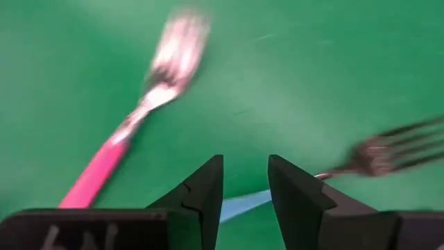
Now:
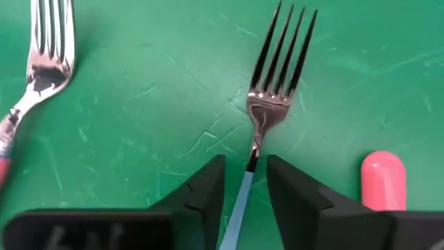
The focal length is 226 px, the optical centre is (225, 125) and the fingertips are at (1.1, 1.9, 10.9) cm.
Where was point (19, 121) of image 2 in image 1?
[137, 122]
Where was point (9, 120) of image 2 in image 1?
[130, 120]
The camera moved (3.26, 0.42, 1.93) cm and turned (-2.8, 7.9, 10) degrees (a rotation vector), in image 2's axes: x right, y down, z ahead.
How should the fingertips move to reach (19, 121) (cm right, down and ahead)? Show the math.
Same point in image 1: (137, 122)
Lens distortion: small
With the camera's turn undone = (137, 122) rotated by (2.8, -7.9, -10) degrees = (99, 130)
Shift in x = 99 - 19 = 80 px
Pixels from centre = 99 - 225 = -126 px
Depth = (focal length · move right - pixels from centre · move ahead) / shift = (226 · 3.26 - (-126) · 1.93) / 80 = (736.76 - (-243.18)) / 80 = 979.94 / 80 = 12.2 cm
Right of the camera ≈ -11.4 cm
Down from the camera ≈ -0.2 cm
From the fingertips = (right, down, depth) - fingertips = (-11.4, -0.2, 12.2) - (1.1, 1.9, 10.9) = (-12.5, -2.1, 1.3) cm
Would the fingertips close on that exact spot? no
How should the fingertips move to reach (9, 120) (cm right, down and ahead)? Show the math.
Same point in image 1: (130, 120)
Lens distortion: small
With the camera's turn undone = (130, 120) rotated by (2.8, -7.9, -10) degrees = (91, 129)
Shift in x = 91 - 9 = 82 px
Pixels from centre = 91 - 225 = -134 px
Depth = (focal length · move right - pixels from centre · move ahead) / shift = (226 · 3.26 - (-134) · 1.93) / 82 = (736.76 - (-258.62)) / 82 = 995.38 / 82 = 12.1 cm
Right of the camera ≈ -11.8 cm
Down from the camera ≈ -0.3 cm
From the fingertips = (right, down, depth) - fingertips = (-11.8, -0.3, 12.1) - (1.1, 1.9, 10.9) = (-12.9, -2.2, 1.2) cm
Would the fingertips close on that exact spot? no
